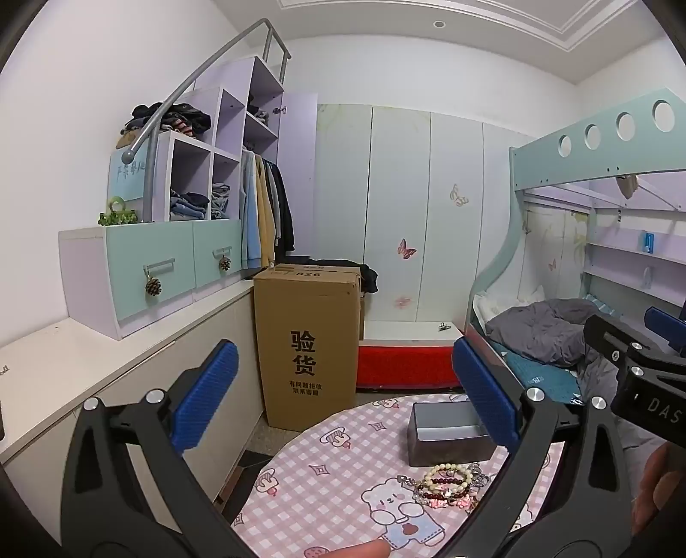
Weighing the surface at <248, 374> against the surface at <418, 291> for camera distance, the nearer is the surface at <248, 374>.
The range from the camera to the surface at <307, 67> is 1.53 m.
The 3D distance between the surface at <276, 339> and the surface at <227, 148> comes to 0.91 m.
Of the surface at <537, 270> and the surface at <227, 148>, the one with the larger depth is the surface at <537, 270>.
